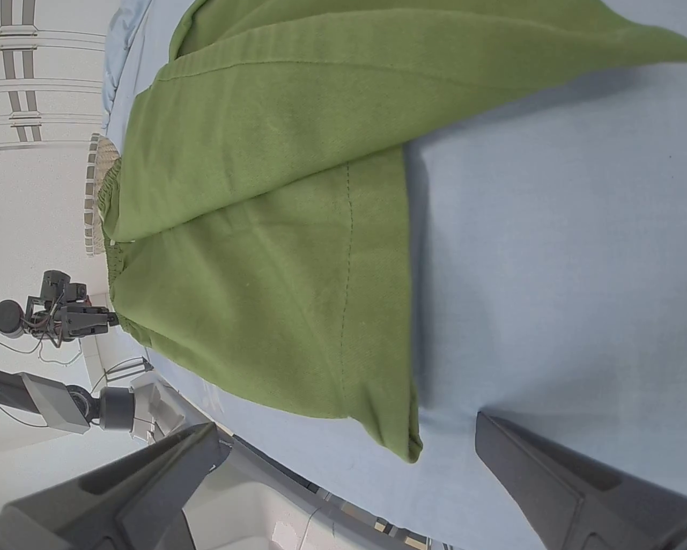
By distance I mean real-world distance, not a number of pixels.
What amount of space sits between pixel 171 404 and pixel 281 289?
369mm

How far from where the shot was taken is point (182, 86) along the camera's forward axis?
14.3 centimetres

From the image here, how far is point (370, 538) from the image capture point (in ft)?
0.44

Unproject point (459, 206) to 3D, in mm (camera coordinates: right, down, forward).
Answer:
(35, -21, 79)

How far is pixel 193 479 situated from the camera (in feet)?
0.21

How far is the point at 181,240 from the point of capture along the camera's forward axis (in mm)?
190

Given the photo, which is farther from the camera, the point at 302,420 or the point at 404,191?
the point at 302,420

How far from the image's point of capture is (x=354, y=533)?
14.0 centimetres

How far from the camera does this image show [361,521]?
0.14 meters

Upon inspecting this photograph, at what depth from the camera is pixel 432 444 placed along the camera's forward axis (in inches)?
3.74

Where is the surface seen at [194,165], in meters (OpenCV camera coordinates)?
(-0.082, -0.061, 0.137)

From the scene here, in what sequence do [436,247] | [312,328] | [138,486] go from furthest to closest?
[312,328] → [436,247] → [138,486]

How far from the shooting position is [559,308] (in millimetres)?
63

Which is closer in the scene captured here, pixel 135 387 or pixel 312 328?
pixel 312 328

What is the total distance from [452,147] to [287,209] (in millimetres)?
72

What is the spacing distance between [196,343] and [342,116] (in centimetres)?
14.7

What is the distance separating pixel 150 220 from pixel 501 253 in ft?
0.76

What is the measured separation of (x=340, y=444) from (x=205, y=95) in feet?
0.66

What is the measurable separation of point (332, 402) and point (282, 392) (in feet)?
0.09

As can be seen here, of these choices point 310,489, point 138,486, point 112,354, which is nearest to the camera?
point 138,486

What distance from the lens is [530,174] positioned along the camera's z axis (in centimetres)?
6.4

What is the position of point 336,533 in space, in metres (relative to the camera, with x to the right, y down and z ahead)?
(-0.004, 0.175, 0.144)
